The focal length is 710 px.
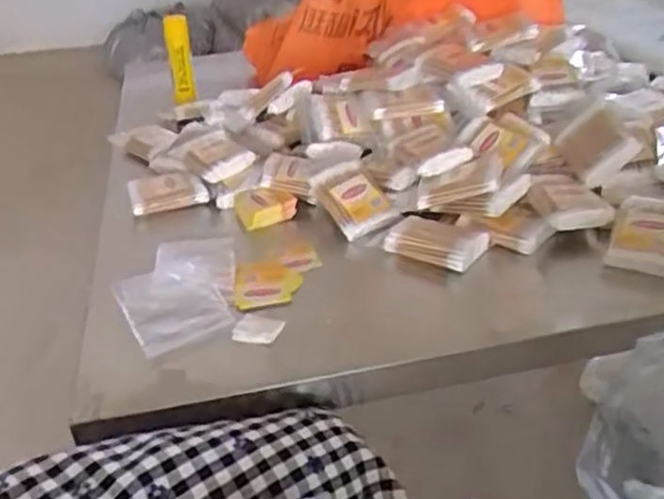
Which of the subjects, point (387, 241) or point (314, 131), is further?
point (314, 131)

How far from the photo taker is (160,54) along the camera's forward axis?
2.233 meters

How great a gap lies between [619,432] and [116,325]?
0.350 meters

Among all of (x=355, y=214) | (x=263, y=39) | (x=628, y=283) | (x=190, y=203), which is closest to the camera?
(x=628, y=283)

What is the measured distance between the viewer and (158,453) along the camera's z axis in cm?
39.1

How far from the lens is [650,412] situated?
403mm

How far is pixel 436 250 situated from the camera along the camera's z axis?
0.582 m

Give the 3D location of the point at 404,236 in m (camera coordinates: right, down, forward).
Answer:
(0.062, -0.011, 0.601)

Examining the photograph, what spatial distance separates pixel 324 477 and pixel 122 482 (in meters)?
0.114

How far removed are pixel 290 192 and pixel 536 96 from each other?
0.869 ft

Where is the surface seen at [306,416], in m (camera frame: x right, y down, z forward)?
(-0.016, 0.105, 0.448)

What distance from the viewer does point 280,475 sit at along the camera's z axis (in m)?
0.402

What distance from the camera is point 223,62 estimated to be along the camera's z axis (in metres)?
1.106

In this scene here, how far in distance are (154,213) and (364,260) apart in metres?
0.222

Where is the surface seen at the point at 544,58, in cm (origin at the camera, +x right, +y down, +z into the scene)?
(22.4, -20.1, 74.3)

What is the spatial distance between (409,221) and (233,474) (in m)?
0.303

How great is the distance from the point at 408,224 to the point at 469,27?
272 mm

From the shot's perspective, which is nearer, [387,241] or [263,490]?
[263,490]

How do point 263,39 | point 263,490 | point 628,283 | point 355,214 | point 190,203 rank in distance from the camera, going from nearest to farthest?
point 263,490, point 628,283, point 355,214, point 190,203, point 263,39

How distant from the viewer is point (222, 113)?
800mm

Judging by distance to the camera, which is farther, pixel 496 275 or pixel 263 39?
pixel 263 39

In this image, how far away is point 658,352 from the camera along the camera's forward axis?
0.408 meters

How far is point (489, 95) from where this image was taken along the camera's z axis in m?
0.697
